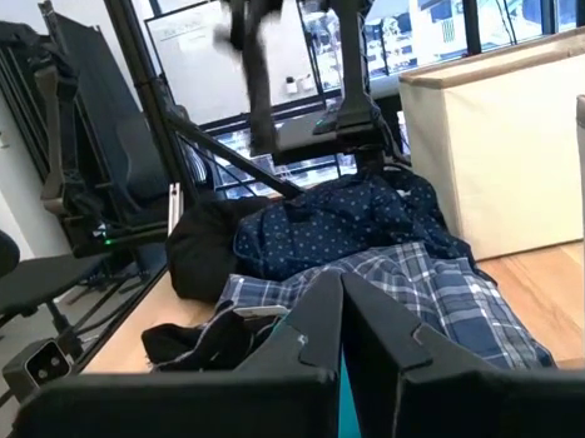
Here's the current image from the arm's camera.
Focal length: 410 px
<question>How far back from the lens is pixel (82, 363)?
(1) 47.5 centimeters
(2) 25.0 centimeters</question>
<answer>(1)</answer>
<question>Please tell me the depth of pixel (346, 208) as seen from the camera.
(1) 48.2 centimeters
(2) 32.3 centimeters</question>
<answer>(1)</answer>
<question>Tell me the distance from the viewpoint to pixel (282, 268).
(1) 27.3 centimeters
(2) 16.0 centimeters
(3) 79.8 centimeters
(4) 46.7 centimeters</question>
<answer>(4)</answer>
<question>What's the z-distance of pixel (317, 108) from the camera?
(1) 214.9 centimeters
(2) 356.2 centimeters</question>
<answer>(2)</answer>
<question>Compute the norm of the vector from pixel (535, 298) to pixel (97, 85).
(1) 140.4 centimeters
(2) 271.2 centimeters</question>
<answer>(2)</answer>
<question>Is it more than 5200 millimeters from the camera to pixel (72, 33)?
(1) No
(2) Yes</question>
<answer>(1)</answer>
